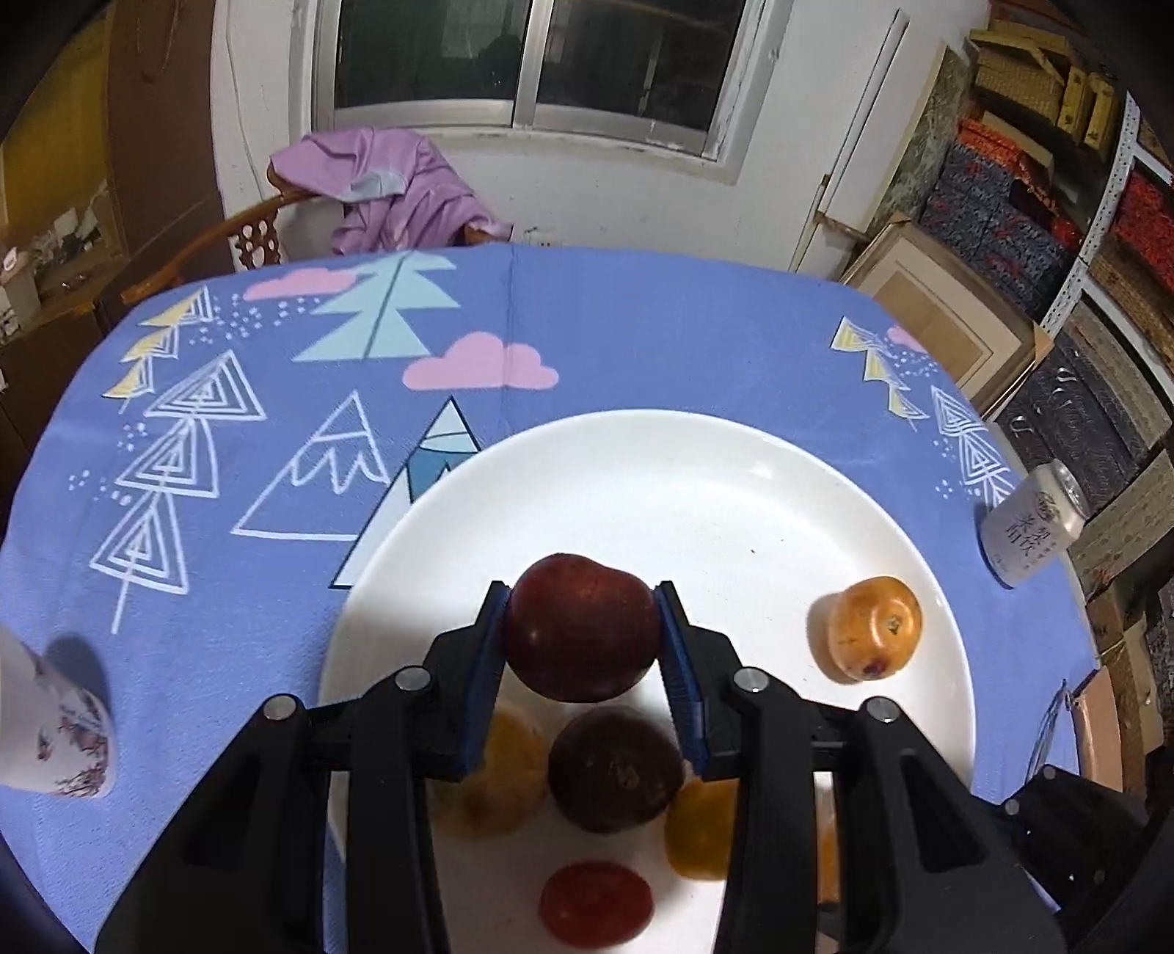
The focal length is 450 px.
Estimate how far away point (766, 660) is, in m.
0.166
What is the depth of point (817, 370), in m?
0.316
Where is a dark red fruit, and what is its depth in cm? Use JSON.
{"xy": [580, 621], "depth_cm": 9.7}
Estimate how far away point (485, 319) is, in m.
0.273
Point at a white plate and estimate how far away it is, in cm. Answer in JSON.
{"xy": [756, 531], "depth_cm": 20.1}
